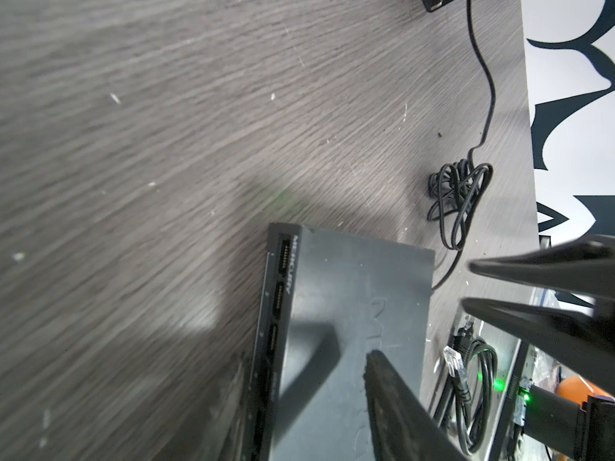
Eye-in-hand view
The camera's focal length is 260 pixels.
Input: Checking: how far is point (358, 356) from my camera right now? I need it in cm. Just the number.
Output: 10.8
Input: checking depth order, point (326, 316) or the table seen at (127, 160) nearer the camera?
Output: table seen at (127, 160)
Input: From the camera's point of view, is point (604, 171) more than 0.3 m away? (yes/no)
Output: Yes.
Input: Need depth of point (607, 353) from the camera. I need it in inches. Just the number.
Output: 4.7
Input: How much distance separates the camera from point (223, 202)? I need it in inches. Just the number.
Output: 3.7
